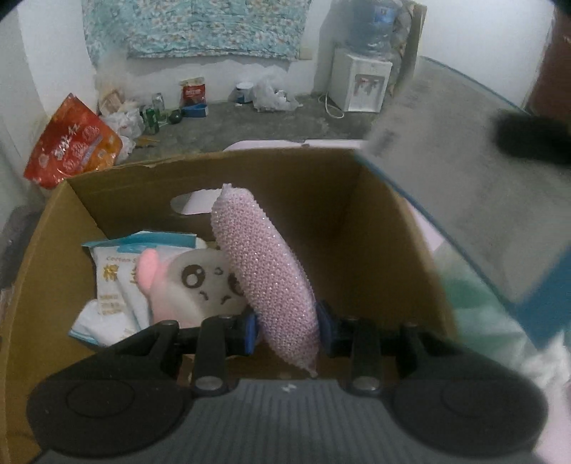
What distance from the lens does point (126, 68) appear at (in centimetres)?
105.0

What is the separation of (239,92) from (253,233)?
154.8 cm

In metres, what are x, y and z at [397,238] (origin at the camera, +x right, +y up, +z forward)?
(0.077, 0.005, 0.174)

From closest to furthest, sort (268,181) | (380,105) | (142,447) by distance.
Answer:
(142,447) < (268,181) < (380,105)

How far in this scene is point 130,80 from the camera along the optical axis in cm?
112.0

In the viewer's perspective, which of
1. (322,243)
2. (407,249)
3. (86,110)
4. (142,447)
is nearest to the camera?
(142,447)

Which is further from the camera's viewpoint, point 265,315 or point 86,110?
point 86,110

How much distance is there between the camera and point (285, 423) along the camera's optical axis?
4.8 cm

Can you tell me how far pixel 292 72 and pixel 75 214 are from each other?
1552mm

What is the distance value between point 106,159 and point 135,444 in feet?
4.201

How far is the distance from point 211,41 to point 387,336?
156.0 cm

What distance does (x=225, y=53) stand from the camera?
1167mm

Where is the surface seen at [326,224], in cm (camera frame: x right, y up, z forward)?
(4.2, 2.1, 27.5)

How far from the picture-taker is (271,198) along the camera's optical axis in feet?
0.813

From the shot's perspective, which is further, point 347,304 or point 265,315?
point 347,304

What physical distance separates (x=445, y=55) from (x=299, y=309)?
2043 millimetres

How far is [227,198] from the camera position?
12.6cm

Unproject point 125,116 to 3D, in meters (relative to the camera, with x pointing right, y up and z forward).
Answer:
(-0.835, 0.668, 1.098)

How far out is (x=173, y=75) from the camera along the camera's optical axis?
3.936 feet

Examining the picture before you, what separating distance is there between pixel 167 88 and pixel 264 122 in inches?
25.14

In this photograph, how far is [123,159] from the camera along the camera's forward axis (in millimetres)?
1063

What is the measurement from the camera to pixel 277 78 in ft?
4.539

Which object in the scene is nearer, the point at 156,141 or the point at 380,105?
the point at 156,141
